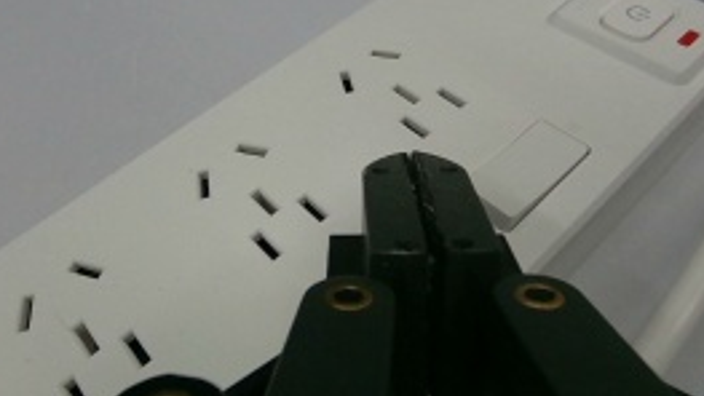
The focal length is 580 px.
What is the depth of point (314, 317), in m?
0.07
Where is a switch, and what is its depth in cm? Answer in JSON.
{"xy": [534, 164], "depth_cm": 12.4}
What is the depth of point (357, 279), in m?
0.07
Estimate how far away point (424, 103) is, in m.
0.14
